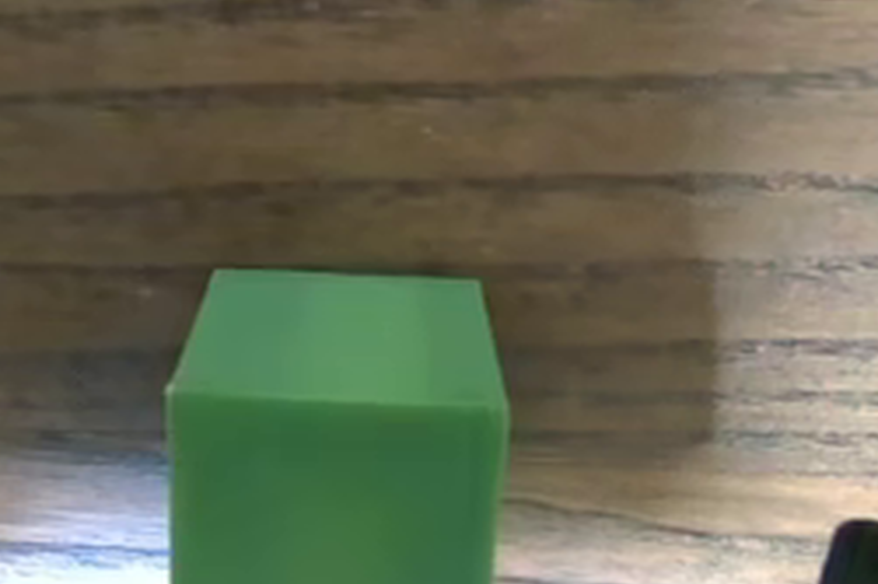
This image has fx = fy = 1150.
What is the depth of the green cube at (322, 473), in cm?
8.8
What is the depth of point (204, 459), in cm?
8.9
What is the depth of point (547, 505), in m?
0.12
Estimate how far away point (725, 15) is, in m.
0.10
